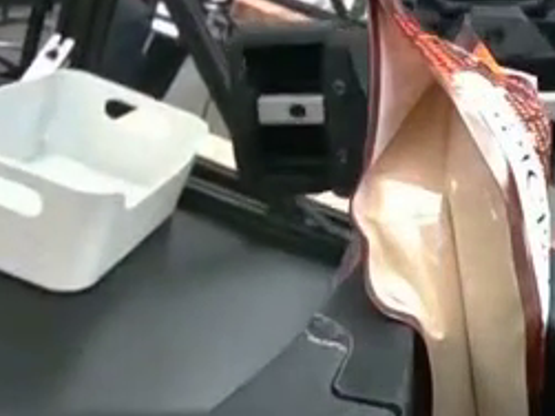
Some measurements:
How far from the camera would you say the point at (480, 131) is?
A) 14 cm B) 42 cm C) 24 cm D) 8 cm
-> D
how far away is the point at (244, 341) from the camera in this shot
A) 51 cm B) 32 cm C) 20 cm
-> A
what depth is the point at (399, 273) at
A) 8 cm B) 3 cm C) 5 cm
-> A
What depth would a depth sensor at the camera report for the point at (399, 412)?
A) 3 cm B) 6 cm C) 1 cm D) 12 cm
-> B
